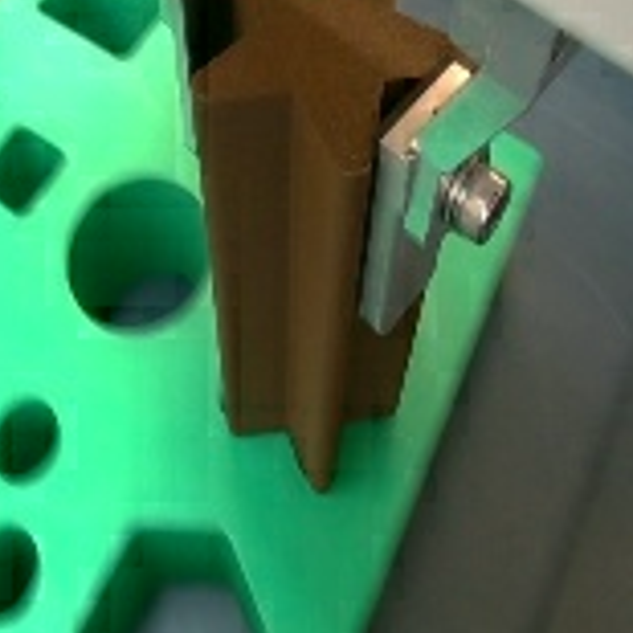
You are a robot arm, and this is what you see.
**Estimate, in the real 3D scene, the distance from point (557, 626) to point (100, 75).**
~23.6 centimeters

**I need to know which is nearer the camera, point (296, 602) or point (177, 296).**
Point (296, 602)

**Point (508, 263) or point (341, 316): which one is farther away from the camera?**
Point (508, 263)

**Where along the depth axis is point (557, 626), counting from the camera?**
~22.5 centimeters

